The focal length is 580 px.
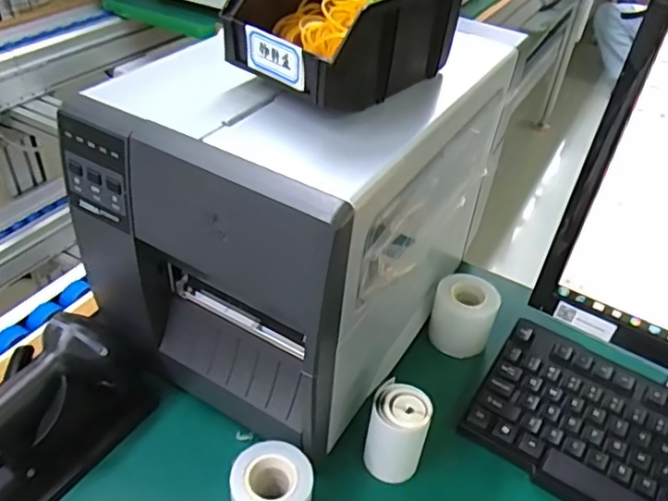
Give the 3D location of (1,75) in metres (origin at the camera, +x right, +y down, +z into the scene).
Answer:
(-0.598, -0.315, 1.035)

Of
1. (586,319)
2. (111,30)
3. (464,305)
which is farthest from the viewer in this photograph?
(111,30)

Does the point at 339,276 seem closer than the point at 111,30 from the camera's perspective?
Yes

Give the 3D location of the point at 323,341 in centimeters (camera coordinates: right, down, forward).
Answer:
(-0.7, 6.0, 38.0)

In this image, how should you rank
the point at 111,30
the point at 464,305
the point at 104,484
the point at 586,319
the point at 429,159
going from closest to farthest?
1. the point at 429,159
2. the point at 104,484
3. the point at 586,319
4. the point at 464,305
5. the point at 111,30

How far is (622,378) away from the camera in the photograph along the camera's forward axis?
1.766 feet

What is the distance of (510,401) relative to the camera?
526 millimetres

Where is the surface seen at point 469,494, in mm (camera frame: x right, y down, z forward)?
(113, 203, 484)

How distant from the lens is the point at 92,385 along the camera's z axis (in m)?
0.471

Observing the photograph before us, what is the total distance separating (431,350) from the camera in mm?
596

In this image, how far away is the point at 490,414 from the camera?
51.7cm

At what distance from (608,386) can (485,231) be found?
67.46 inches

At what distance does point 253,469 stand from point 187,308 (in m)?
0.140

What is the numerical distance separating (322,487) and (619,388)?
0.933 feet

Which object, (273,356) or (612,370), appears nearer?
(273,356)

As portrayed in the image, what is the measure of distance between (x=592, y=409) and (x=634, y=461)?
0.171 feet

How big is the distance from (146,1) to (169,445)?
3.628 feet

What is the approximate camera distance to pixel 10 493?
441 mm

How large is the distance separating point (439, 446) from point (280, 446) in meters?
0.161

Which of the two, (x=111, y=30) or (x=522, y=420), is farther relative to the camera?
(x=111, y=30)

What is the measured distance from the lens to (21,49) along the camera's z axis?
1.091 m

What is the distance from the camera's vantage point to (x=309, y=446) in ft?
1.478

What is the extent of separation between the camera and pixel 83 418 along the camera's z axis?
47.1 centimetres
